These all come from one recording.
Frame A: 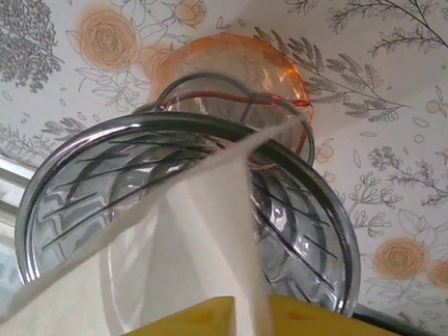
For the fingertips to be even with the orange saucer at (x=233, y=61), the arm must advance 18 centimetres.
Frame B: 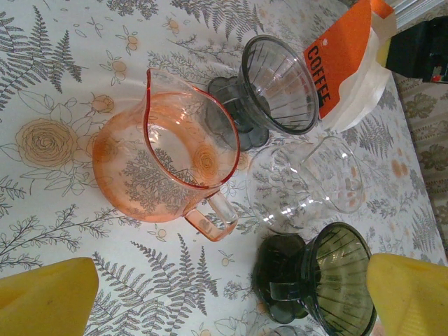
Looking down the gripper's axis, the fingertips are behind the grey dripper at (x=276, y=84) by 25 centimetres.
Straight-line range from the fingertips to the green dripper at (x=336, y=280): 25 centimetres.
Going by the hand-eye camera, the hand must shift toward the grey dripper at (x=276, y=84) up.
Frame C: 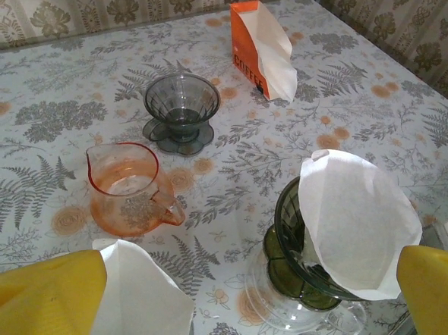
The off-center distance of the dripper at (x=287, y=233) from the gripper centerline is 3 centimetres to the right.
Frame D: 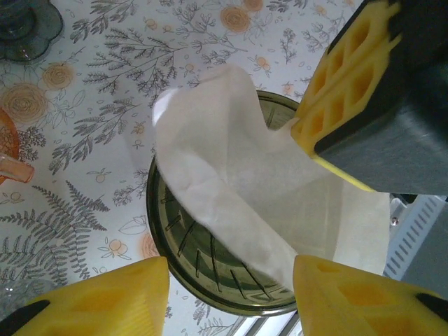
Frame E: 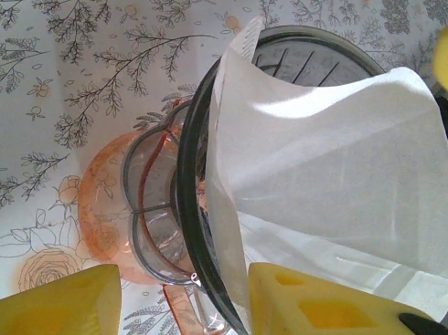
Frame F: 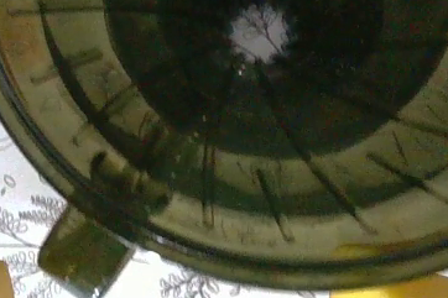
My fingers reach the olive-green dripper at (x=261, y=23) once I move 3 centimetres to the right, 3 centimetres up and 8 centimetres forward.
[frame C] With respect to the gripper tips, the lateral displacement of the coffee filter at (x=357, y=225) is 9 centimetres to the right.
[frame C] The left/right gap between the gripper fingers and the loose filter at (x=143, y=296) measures 7 centimetres to the left.
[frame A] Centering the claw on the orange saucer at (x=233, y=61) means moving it 1 centimetre to the left and 2 centimetres up.
